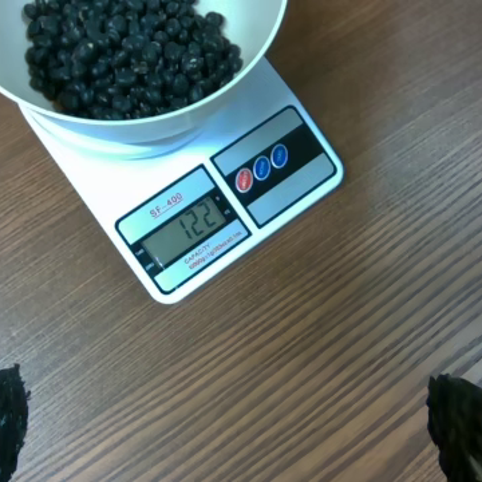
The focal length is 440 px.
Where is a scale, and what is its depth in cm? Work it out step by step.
Pixel: (193, 194)
Edge pixels: (92, 211), (280, 78)
Apparent span = sqrt((280 - 92)**2 + (211 - 78)**2) = 230 px
True span ~ 14.9 cm
Distance from the camera = focal length * true span / apparent span = 440 * 14.9 / 230 = 28.5 cm
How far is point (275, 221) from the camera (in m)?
0.281
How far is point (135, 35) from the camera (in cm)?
24.3
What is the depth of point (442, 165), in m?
0.315
